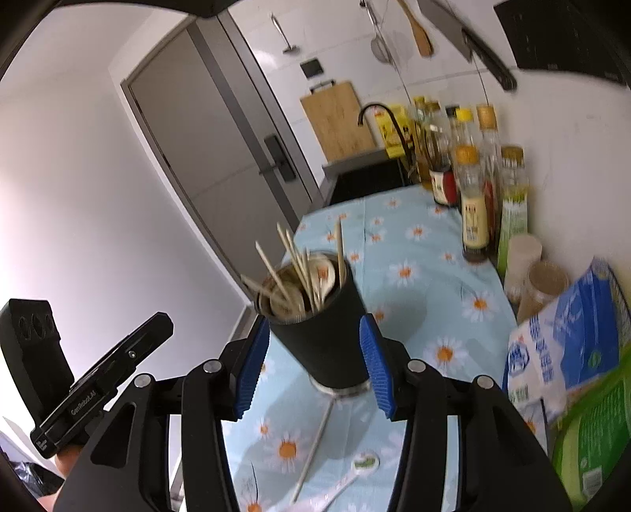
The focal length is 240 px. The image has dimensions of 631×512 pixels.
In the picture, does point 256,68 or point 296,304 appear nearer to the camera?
point 296,304

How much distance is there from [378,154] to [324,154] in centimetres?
26.4

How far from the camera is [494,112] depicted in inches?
8.83

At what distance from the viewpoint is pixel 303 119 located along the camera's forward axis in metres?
1.045

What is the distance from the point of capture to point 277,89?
0.962 meters

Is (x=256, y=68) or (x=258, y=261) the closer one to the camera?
(x=256, y=68)

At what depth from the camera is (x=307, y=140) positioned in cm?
111.5

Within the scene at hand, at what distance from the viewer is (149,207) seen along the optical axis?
1.283 m

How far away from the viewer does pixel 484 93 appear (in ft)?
0.827

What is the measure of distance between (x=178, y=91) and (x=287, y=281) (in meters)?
1.476

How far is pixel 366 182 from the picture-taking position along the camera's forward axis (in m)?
1.090

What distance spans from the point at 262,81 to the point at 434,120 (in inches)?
37.08

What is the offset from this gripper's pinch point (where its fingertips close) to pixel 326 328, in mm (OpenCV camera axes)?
(11, 24, 84)

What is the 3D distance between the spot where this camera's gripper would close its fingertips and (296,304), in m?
0.159

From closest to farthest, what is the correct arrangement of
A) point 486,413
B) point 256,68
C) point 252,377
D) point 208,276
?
1. point 486,413
2. point 252,377
3. point 256,68
4. point 208,276

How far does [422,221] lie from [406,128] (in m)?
0.654

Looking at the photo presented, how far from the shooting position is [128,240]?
1.124m

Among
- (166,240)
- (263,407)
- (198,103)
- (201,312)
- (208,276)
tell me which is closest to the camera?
(263,407)

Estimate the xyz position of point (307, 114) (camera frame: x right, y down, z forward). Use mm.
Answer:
(-24, -706, 1008)

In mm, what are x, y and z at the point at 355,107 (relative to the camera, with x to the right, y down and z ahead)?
(200, -716, 946)

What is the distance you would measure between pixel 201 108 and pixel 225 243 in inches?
37.80

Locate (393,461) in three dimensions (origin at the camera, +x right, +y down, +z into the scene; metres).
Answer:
(0.089, 0.220, 0.187)

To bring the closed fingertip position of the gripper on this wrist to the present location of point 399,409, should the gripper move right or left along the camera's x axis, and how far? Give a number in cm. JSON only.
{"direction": "right", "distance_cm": 2.7}

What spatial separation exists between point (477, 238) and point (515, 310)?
0.134 meters

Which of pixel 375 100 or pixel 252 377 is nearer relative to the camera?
pixel 252 377

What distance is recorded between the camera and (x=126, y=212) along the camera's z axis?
112.6cm

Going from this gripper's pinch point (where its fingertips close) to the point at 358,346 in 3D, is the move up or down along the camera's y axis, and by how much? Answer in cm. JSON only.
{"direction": "down", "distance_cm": 5.5}
